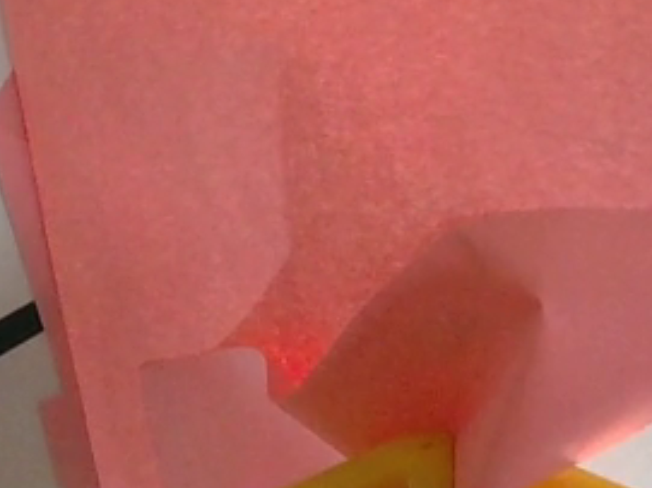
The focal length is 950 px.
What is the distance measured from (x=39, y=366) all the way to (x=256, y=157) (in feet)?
0.123

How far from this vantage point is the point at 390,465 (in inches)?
3.38

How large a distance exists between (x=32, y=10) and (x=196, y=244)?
1.64 inches

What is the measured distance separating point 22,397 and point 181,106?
0.040m

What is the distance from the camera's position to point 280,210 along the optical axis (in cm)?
11.7

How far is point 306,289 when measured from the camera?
0.114 metres

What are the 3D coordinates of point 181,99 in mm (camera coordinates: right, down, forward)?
(-18, -18, 121)

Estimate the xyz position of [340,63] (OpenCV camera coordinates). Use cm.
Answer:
(0.2, -2.2, 11.7)

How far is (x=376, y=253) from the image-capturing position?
0.368 feet

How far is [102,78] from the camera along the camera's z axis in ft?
0.407

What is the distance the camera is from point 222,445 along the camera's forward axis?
115mm

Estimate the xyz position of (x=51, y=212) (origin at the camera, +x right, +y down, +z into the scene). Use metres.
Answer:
(-0.035, -0.004, 0.126)

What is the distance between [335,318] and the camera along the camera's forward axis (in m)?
0.113

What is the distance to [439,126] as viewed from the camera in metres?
0.112

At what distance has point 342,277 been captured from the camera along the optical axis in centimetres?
11.3

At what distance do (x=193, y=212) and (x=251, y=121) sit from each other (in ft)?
0.043

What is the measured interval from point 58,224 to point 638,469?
9.2 centimetres
